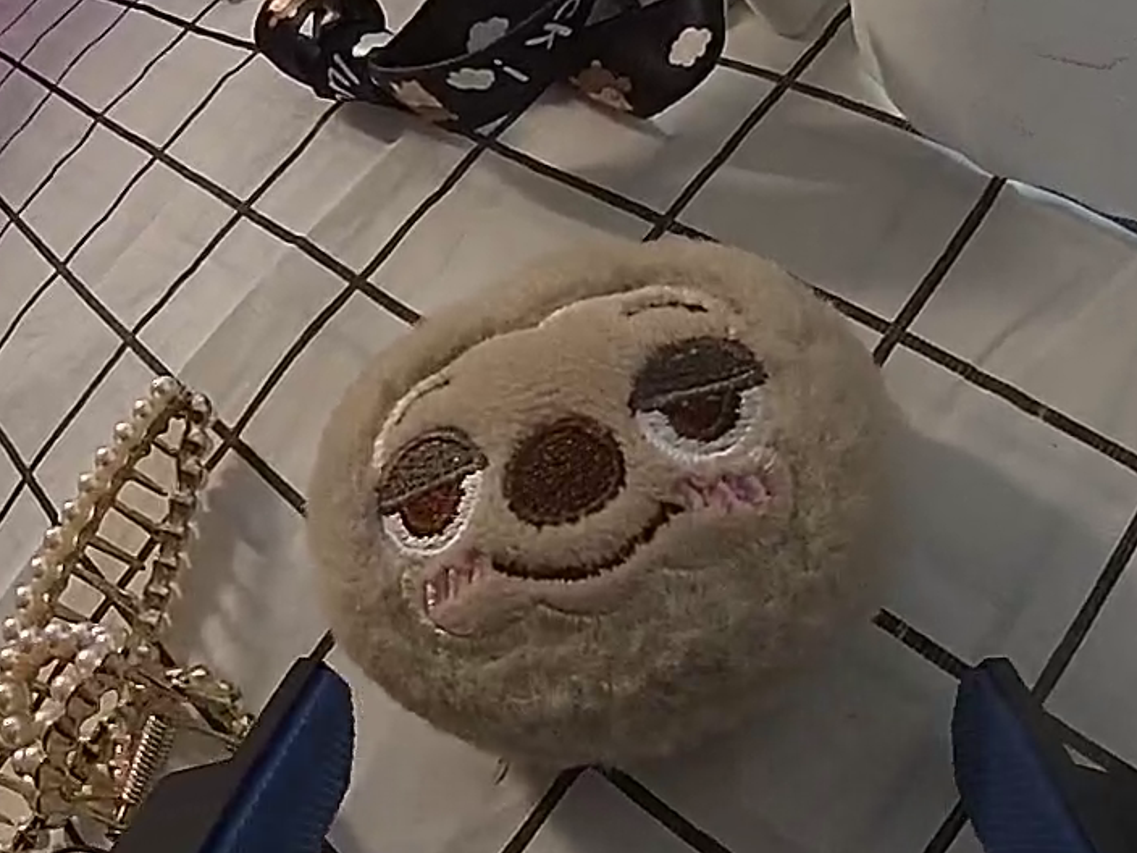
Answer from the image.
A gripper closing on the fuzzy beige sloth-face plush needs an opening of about 70 mm.
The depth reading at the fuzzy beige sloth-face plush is 109 mm.
